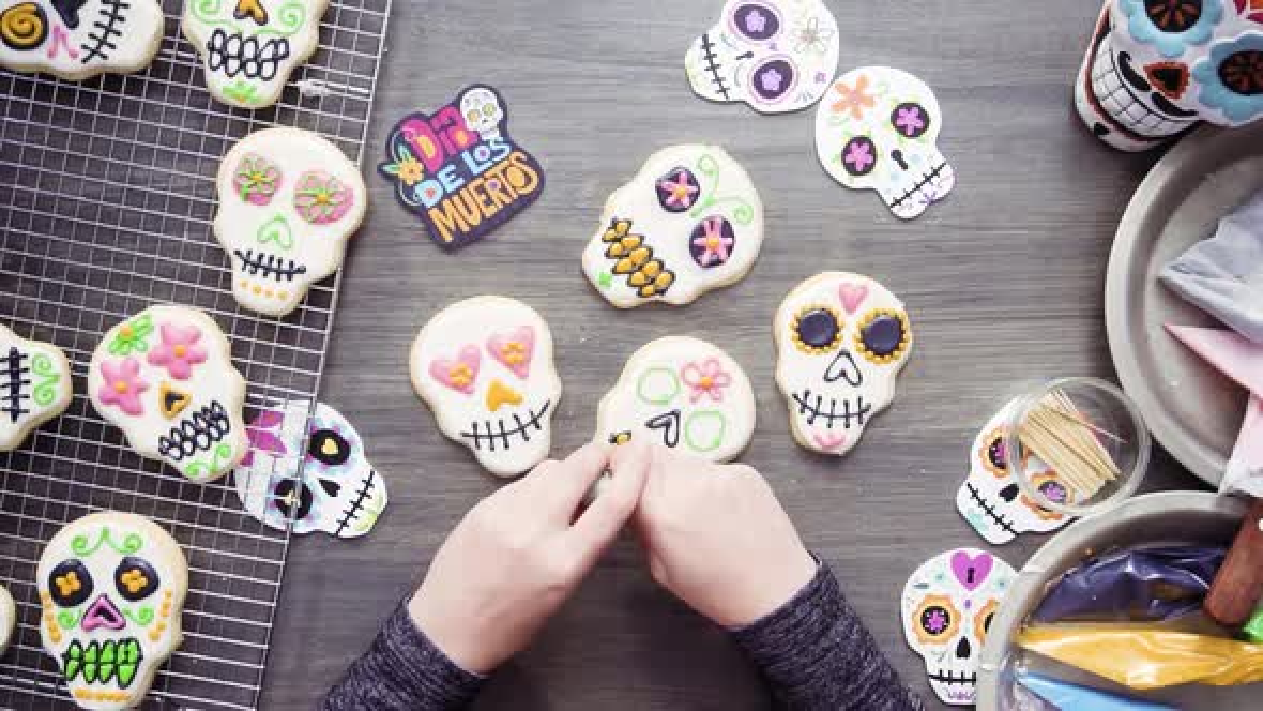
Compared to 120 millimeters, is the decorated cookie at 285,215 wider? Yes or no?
no
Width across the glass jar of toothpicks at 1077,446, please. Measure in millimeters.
68
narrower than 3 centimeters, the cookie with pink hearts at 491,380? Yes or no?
no
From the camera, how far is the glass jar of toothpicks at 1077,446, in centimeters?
88.5
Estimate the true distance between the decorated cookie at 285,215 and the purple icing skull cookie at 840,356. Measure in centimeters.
27.5
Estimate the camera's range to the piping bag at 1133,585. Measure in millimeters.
873
